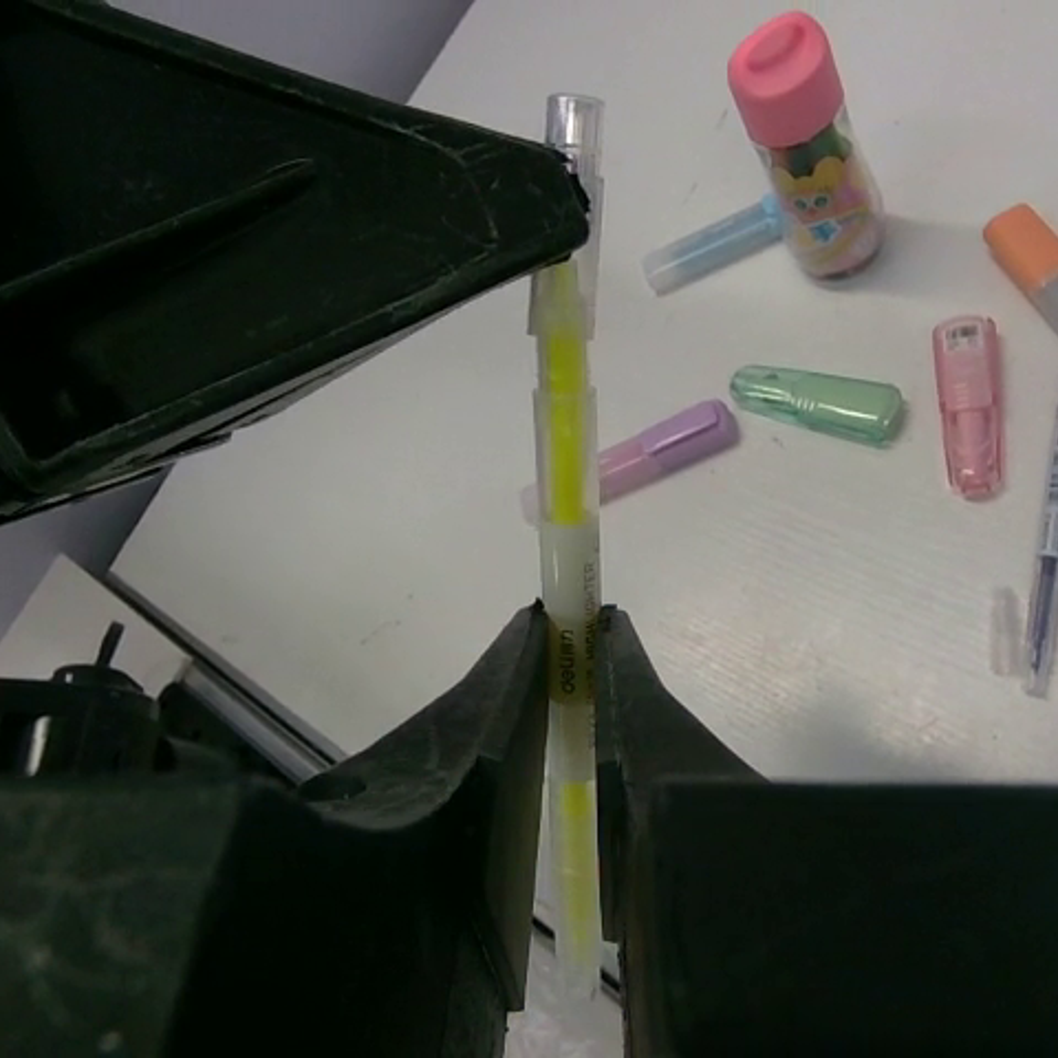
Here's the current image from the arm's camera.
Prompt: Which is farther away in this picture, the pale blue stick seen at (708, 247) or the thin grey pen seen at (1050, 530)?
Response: pale blue stick

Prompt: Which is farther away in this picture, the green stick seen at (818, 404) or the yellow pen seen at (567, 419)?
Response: green stick

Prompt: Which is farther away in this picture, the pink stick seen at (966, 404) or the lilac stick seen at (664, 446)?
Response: lilac stick

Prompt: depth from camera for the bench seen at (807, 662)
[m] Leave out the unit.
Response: 0.367

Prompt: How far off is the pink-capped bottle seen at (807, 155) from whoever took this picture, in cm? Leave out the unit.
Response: 36.8

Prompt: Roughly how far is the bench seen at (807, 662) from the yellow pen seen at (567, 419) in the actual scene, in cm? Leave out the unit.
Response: 26.3

